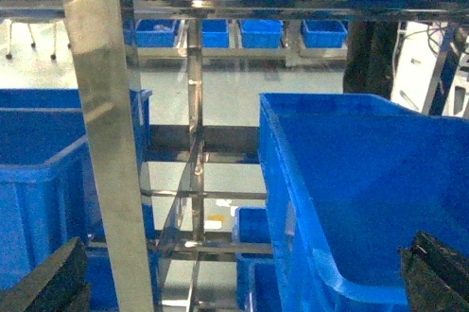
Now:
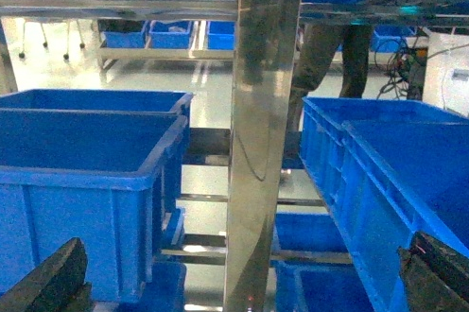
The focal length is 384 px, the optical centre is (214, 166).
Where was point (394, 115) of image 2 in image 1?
[351, 109]
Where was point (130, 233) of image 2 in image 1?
[40, 224]
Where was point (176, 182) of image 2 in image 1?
hidden
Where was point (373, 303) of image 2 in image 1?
[281, 288]
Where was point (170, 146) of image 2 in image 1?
hidden
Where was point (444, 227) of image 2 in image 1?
[313, 212]
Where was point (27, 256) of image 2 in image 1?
out of view
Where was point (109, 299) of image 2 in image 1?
hidden
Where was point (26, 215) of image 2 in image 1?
out of view
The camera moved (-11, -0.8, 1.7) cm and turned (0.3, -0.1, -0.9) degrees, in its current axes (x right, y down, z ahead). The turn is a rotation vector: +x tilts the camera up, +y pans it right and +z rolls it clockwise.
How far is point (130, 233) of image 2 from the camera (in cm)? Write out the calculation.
In image 1: (40, 224)
Lens distortion: small
Corrected for the turn = (40, 224) rotated by (-0.3, 0.1, 0.9) degrees = (40, 223)
Parallax in x = 40 − 130 = -90 px
Pixels from centre = 40 − 214 = -174 px
Depth = (focal length × move right − pixels from centre × move ahead) / parallax = (384 × (-11) − (-174) × 1.7) / (-90) = (-4224 − (-295.8)) / (-90) = -3928.2 / (-90) = 43.6 cm
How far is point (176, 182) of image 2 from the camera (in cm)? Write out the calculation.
In image 1: hidden, so can't triangulate
Depth ≈ 71.5 cm
